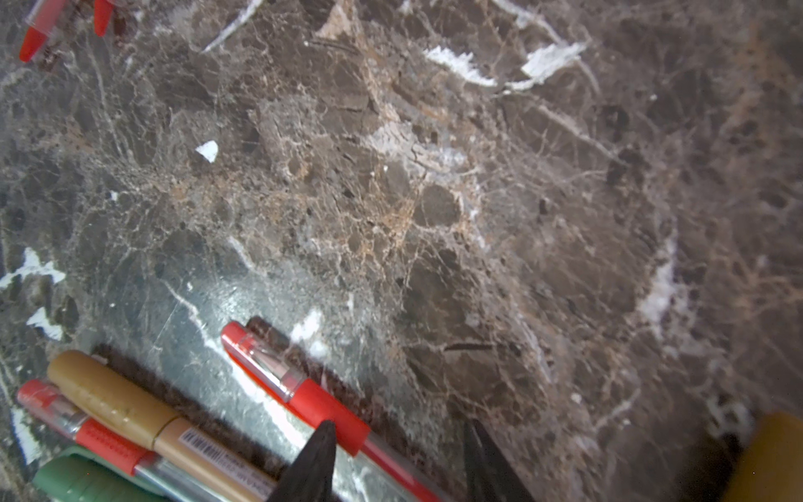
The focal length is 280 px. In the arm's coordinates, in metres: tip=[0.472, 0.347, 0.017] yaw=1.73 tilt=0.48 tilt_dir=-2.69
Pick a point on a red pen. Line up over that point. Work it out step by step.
Red pen: pixel (302, 396)
Where the gripper would land: (399, 396)
Gap right in the picture ≈ -0.035 m
Gap up in the picture ≈ 0.001 m
Picture right, in the arm's axes = (cos(yaw), sin(yaw)) = (cos(1.73), sin(1.73)) = (-0.159, 0.987)
Picture up, in the arm's axes = (-sin(yaw), cos(yaw)) = (-0.987, -0.159)
Move = gap right × picture right + gap up × picture up = -0.035 × (-0.159, 0.987) + 0.001 × (-0.987, -0.159) = (0.005, -0.035) m
Target = tip + move = (0.472, 0.347) + (0.005, -0.035) = (0.477, 0.312) m
Length of the move = √(0.005² + (-0.035)²) = 0.035 m
Lined up before moving (within 0.02 m)? 0.035 ≥ 0.02, so no
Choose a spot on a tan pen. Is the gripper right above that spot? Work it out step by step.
Tan pen: pixel (104, 394)
Where the gripper would land: (399, 396)
Gap right in the picture ≈ -0.119 m
Gap up in the picture ≈ -0.004 m
Picture right, in the arm's axes = (cos(yaw), sin(yaw)) = (cos(1.73), sin(1.73)) = (-0.159, 0.987)
Picture up, in the arm's axes = (-sin(yaw), cos(yaw)) = (-0.987, -0.159)
Move = gap right × picture right + gap up × picture up = -0.119 × (-0.159, 0.987) + (-0.004) × (-0.987, -0.159) = (0.023, -0.117) m
Target = tip + move = (0.472, 0.347) + (0.023, -0.117) = (0.495, 0.230) m
Length of the move = √(0.023² + (-0.117)²) = 0.119 m
Lined up (within 0.02 m)? 0.119 ≥ 0.02, so no
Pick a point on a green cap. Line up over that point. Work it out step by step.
Green cap: pixel (71, 478)
Where the gripper would land: (399, 396)
Gap right in the picture ≈ -0.134 m
Gap up in the picture ≈ -0.036 m
Picture right, in the arm's axes = (cos(yaw), sin(yaw)) = (cos(1.73), sin(1.73)) = (-0.159, 0.987)
Picture up, in the arm's axes = (-sin(yaw), cos(yaw)) = (-0.987, -0.159)
Move = gap right × picture right + gap up × picture up = -0.134 × (-0.159, 0.987) + (-0.036) × (-0.987, -0.159) = (0.057, -0.127) m
Target = tip + move = (0.472, 0.347) + (0.057, -0.127) = (0.529, 0.220) m
Length of the move = √(0.057² + (-0.127)²) = 0.139 m
Lined up before moving (within 0.02 m)? 0.139 ≥ 0.02, so no
